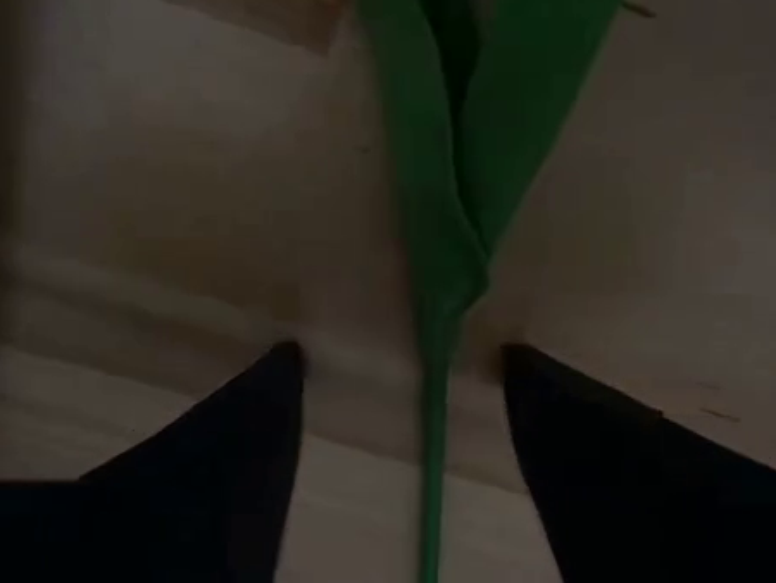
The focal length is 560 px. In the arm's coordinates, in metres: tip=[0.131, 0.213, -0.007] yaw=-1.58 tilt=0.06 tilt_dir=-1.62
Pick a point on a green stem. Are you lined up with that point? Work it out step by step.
Green stem: pixel (433, 463)
Going straight down, the gripper lands at: (408, 367)
Gap right in the picture ≈ 0.006 m
Gap up in the picture ≈ -0.023 m
Picture right, in the arm's axes = (cos(yaw), sin(yaw)) = (cos(-1.58), sin(-1.58)) = (-0.009, -1.000)
Picture up, in the arm's axes = (-sin(yaw), cos(yaw)) = (1.000, -0.009)
Move = gap right × picture right + gap up × picture up = 0.006 × (-0.009, -1.000) + (-0.023) × (1.000, -0.009) = (-0.023, -0.006) m
Target = tip + move = (0.131, 0.213) + (-0.023, -0.006) = (0.108, 0.207) m
Distance to move = √((-0.023)² + (-0.006)²) = 0.024 m
Lined up (within 0.02 m)? 0.024 ≥ 0.02, so no
